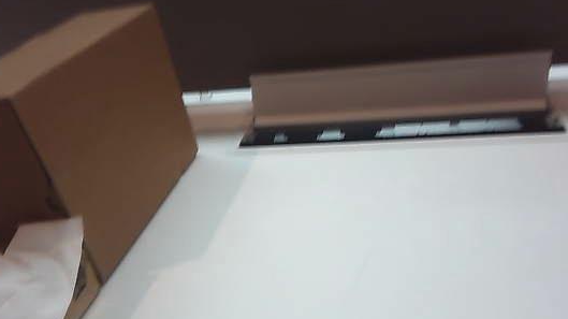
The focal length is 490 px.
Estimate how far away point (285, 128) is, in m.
0.642
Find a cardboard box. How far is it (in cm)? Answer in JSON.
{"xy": [73, 127], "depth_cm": 39.2}
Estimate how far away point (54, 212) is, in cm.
38.7
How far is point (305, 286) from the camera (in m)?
0.396
